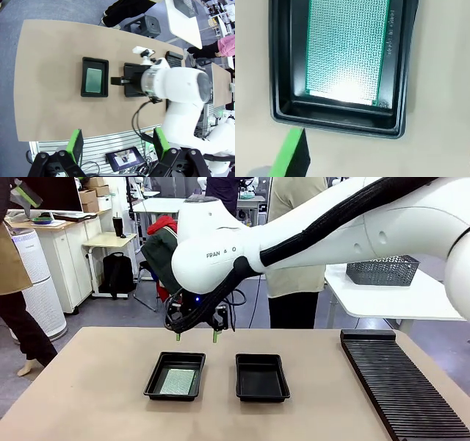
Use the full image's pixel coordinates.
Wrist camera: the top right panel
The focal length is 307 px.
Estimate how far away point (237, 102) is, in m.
0.340
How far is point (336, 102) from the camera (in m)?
0.323
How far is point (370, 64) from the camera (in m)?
0.308
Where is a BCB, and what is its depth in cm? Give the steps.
Pixel: (349, 43)
Edges: (307, 39), (383, 47)
Apparent span = √((383 - 307)² + (47 - 39)²) = 76 px
True span ≈ 7.9 cm
Depth = focal length · true span / apparent span = 307 · 7.9 / 76 = 31.9 cm
